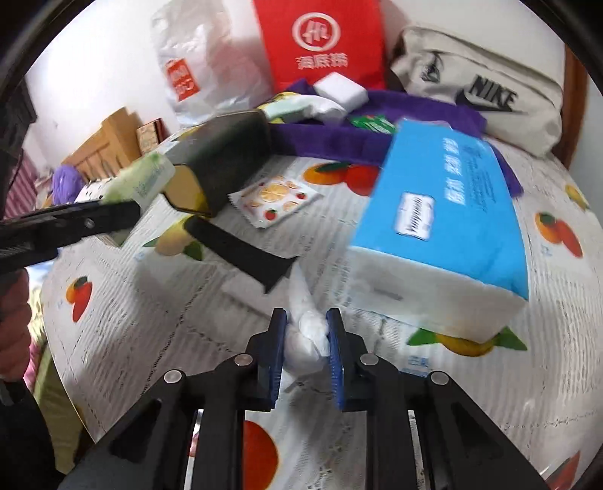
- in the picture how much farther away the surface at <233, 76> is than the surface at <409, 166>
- 8.9 inches
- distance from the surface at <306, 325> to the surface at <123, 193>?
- 5.7 inches
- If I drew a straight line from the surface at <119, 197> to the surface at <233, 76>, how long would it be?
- 15.5 inches
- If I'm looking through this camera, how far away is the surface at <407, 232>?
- 3.5 inches
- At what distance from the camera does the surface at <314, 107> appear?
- 9.7 inches
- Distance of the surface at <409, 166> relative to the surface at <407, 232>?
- 2.1 inches
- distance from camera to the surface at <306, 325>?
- 4.3 inches
